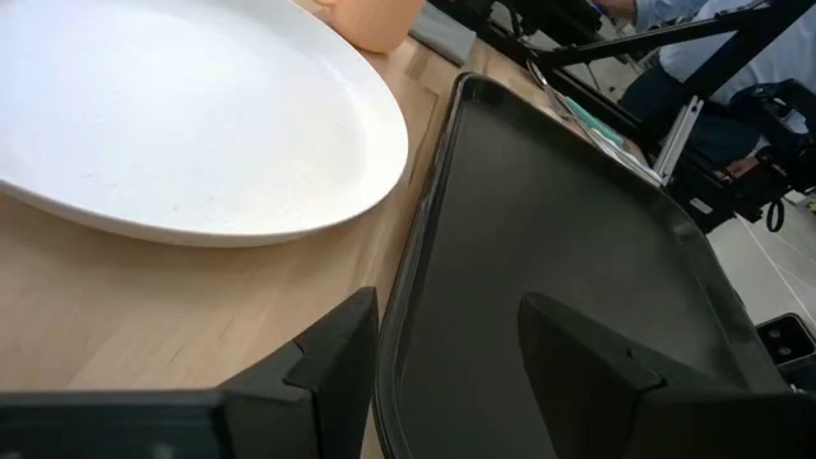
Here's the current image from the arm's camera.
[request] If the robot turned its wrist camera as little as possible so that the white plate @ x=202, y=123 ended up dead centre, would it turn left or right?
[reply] left
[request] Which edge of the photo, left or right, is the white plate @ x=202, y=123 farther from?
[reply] right
